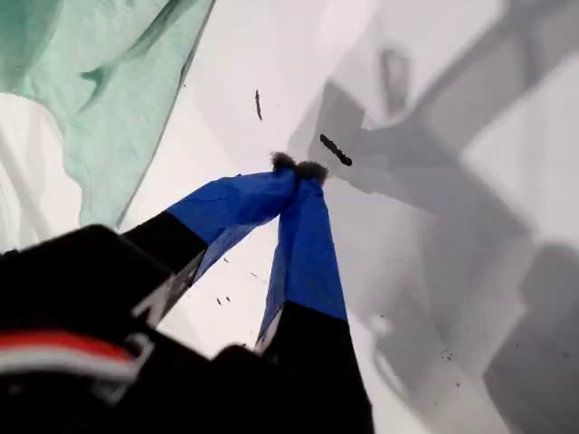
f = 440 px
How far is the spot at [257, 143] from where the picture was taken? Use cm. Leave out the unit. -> 23.9
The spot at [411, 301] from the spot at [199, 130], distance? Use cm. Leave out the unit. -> 15.9
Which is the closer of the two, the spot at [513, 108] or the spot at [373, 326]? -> spot at [513, 108]
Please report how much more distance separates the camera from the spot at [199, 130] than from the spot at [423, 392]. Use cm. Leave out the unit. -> 6.3
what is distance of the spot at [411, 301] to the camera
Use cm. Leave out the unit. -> 19.8
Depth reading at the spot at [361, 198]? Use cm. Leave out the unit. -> 20.1
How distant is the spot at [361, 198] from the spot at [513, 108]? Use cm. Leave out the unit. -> 7.2
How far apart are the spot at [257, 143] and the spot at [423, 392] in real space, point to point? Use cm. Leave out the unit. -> 14.8
